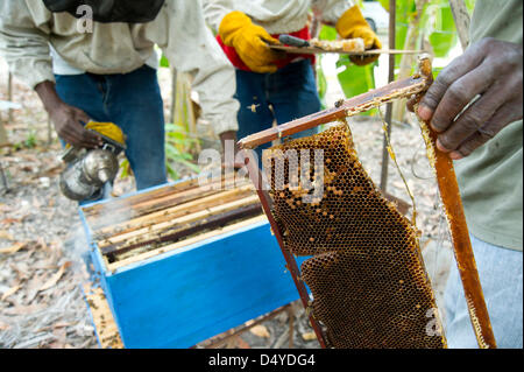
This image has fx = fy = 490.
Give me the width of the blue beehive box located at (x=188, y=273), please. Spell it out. forty-five centimetres
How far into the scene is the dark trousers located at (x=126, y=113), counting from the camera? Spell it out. one hundred fifty-eight centimetres
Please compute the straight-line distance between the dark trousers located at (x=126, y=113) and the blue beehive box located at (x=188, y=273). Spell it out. seventy-one centimetres
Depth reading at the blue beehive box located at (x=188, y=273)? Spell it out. one hundred eight centimetres
